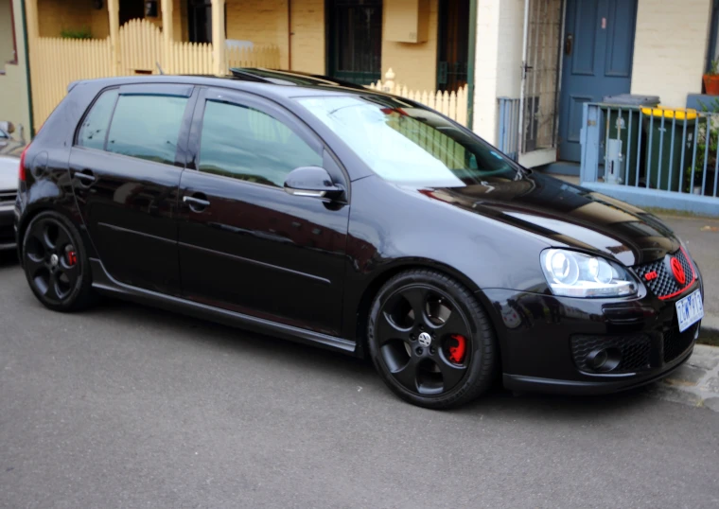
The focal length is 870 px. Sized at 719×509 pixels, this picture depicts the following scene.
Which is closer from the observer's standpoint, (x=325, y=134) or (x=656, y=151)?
(x=325, y=134)

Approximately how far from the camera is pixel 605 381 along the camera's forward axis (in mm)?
4172

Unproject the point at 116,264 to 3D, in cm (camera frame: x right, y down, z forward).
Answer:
(-157, 6, 559)

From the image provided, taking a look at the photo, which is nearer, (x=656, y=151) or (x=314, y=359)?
(x=314, y=359)

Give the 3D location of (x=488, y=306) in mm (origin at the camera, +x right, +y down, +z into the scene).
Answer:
(623, 249, 4176)

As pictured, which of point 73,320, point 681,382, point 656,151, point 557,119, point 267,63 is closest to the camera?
point 681,382

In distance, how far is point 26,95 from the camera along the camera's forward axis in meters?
15.2

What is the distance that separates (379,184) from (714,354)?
241 centimetres

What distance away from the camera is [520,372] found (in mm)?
4195

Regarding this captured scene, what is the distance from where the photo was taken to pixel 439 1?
12.1 m

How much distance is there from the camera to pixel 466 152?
539 centimetres

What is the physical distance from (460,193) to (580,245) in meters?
0.76

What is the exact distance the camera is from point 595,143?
9625 mm

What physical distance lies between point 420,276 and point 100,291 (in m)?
2.48

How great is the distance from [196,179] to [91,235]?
1003mm

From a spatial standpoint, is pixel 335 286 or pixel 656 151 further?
pixel 656 151

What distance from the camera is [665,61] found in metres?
10.1

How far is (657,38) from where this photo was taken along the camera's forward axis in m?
10.1

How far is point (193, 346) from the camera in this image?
5426mm

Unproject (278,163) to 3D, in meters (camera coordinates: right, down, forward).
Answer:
(-0.46, -0.52, 4.89)

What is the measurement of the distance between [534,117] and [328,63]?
153 inches

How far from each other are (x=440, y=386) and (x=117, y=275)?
2.36 meters

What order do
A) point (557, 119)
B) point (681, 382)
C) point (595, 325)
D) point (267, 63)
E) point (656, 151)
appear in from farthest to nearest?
point (267, 63)
point (557, 119)
point (656, 151)
point (681, 382)
point (595, 325)
